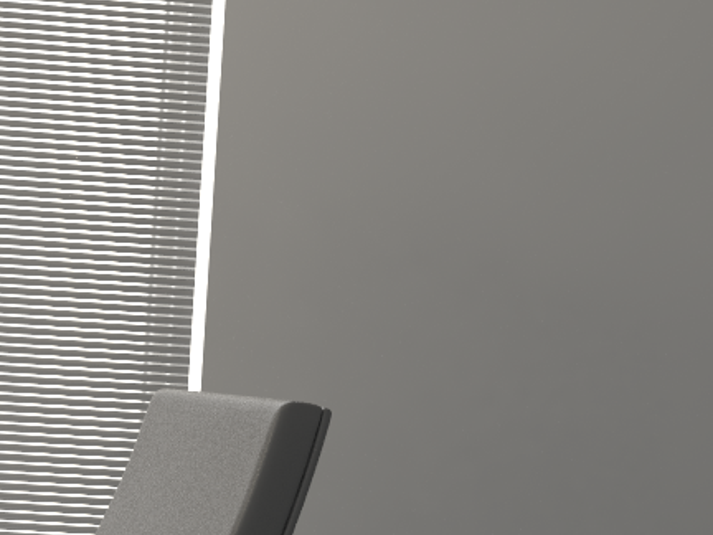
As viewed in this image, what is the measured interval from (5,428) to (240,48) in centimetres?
90

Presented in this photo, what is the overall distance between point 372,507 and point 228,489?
5.44ft

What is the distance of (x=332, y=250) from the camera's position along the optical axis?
2.98 metres

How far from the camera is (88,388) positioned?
9.71 feet

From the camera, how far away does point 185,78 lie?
303 cm

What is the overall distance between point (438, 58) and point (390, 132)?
0.18 meters

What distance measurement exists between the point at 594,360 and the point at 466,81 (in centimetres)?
63

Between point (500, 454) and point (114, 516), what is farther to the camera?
point (500, 454)

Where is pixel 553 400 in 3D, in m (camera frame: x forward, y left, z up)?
(3.02, -0.40, -0.27)

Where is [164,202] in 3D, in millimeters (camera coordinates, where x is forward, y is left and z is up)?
(3008, 395, 134)

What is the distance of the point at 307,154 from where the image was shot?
299cm

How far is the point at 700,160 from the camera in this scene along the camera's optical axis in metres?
3.10

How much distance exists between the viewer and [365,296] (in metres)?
2.98

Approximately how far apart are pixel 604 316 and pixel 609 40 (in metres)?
0.56

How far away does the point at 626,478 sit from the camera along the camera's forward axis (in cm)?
303

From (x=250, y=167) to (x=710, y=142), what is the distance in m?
0.95

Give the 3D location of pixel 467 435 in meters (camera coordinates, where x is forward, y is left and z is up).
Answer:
(2.99, -0.23, -0.34)

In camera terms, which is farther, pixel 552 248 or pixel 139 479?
pixel 552 248

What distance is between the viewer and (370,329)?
298cm

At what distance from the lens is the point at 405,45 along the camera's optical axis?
3030 mm

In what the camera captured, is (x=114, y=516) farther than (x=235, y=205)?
No
